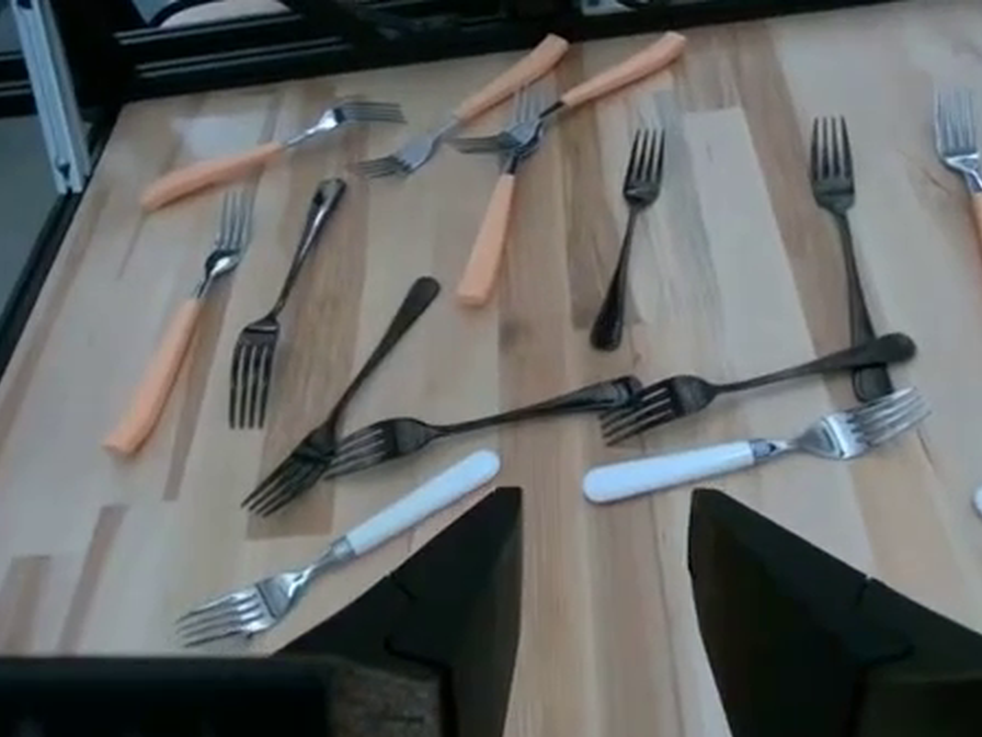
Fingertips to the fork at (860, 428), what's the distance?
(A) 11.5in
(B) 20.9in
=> A
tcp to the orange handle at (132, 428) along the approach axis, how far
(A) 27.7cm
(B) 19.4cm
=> A
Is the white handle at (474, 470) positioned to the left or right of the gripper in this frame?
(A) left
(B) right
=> A
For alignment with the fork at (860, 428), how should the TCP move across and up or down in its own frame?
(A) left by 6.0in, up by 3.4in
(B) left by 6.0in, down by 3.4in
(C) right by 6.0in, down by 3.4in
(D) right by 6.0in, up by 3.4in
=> C
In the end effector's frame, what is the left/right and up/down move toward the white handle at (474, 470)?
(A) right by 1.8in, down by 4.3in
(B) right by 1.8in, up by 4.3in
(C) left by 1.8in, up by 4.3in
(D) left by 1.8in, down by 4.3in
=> D
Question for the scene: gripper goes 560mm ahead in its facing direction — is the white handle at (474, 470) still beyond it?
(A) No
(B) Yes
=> A
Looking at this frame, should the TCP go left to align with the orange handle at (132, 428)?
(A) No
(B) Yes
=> B
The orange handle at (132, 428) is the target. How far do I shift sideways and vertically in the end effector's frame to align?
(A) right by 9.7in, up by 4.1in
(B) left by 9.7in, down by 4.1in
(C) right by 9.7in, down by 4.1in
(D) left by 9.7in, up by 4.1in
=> B
